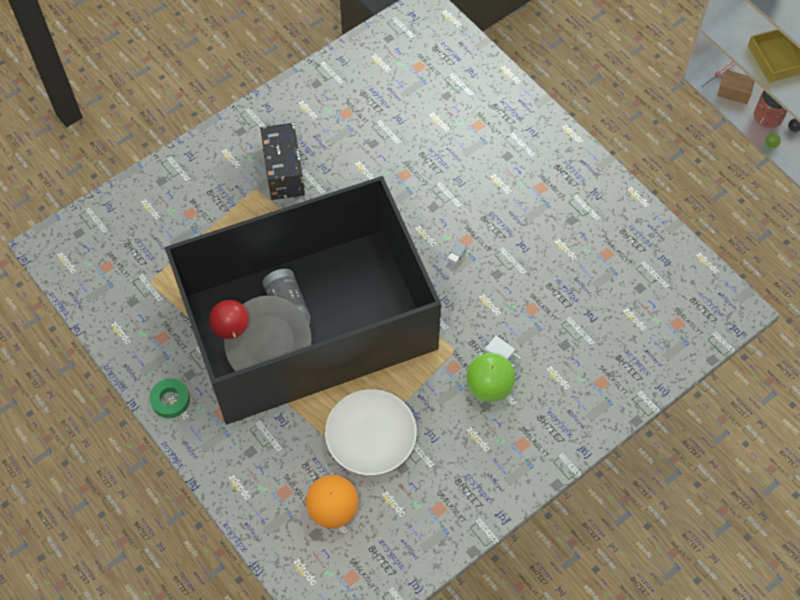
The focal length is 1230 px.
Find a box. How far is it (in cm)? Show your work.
Position in the image: (282, 161)
Opposite edges: (277, 125), (288, 197)
Size in the image = √((288 - 277)² + (197 - 125)²) = 73 px
Actual size ≈ 13.2 cm
Distance = focal length × actual size / size in the image = 1230 × 13.2 / 73 = 222.4 cm
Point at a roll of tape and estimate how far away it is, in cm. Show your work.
Position in the image: (164, 389)
Opposite edges: (152, 407), (187, 389)
Size in the image = √((187 - 152)² + (407 - 389)²) = 39 px
Actual size ≈ 6.3 cm
Distance = focal length × actual size / size in the image = 1230 × 6.3 / 39 = 198.7 cm
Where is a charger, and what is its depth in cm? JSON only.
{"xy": [501, 349], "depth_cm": 208.7}
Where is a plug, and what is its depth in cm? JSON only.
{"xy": [457, 252], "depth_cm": 217.8}
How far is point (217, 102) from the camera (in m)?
3.47
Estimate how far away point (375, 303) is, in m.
2.14
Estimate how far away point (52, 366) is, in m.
3.10
